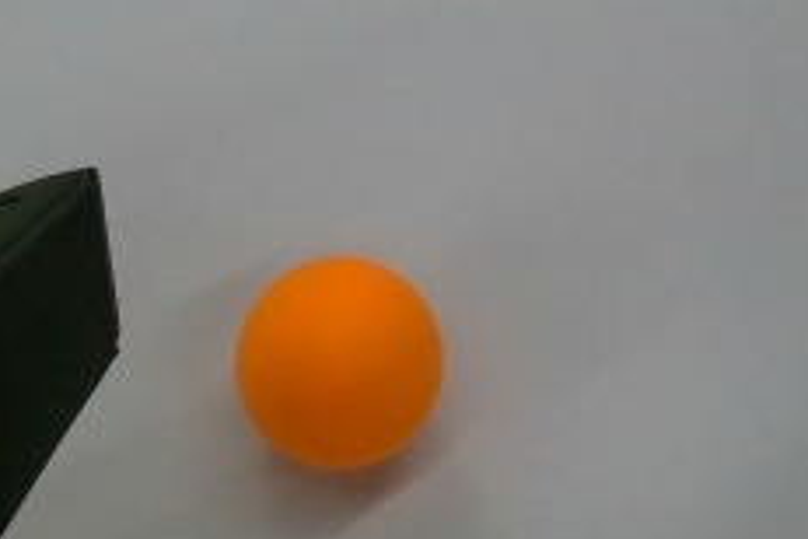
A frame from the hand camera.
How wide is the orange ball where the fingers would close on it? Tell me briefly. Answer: 3.8 cm, roughly.
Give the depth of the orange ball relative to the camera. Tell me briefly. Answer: It's about 13.8 cm away.
